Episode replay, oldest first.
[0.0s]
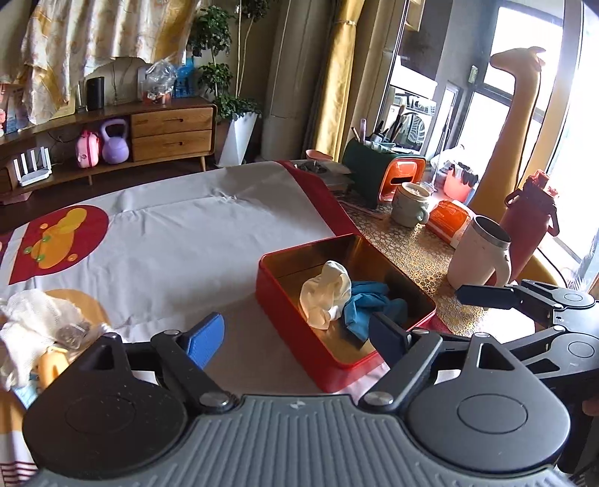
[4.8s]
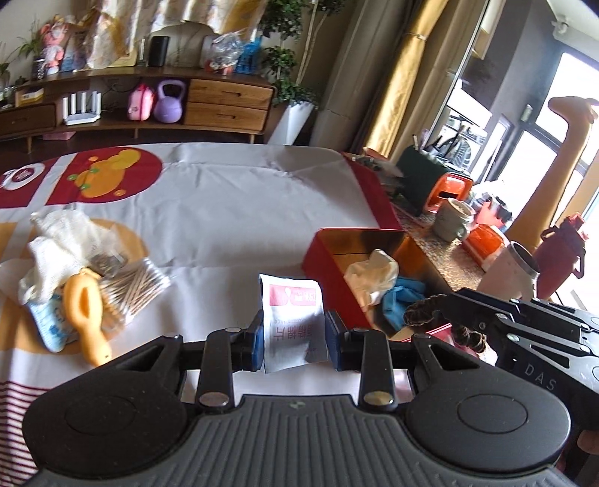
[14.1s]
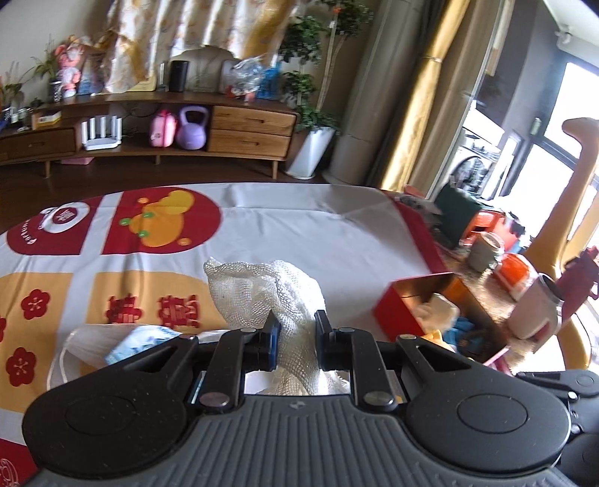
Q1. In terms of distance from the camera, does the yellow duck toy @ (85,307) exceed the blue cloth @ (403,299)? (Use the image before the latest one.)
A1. No

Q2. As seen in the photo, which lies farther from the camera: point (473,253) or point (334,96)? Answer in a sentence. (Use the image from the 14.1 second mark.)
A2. Ranking point (473,253) and point (334,96) by depth, the farther comes out as point (334,96).

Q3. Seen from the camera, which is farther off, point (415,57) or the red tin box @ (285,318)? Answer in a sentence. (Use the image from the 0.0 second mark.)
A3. Between point (415,57) and the red tin box @ (285,318), the more distant from the lens is point (415,57).

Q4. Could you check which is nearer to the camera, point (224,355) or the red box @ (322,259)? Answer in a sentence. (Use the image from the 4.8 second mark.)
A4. Between point (224,355) and the red box @ (322,259), the one that comes first in depth is point (224,355).

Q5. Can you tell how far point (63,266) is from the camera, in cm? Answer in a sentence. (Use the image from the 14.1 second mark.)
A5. Looking through the camera, point (63,266) is about 32.3 centimeters away.

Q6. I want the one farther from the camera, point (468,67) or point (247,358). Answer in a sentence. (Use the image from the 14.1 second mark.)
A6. In terms of distance to the camera, between point (468,67) and point (247,358) the larger belongs to point (468,67).

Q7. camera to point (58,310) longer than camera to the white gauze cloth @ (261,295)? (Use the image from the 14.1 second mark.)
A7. Yes

